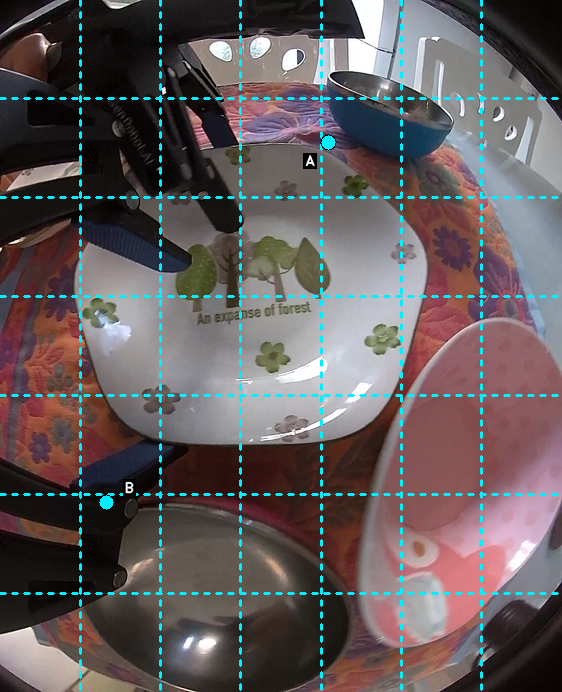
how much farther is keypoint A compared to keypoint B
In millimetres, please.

119

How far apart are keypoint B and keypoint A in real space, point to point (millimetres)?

283

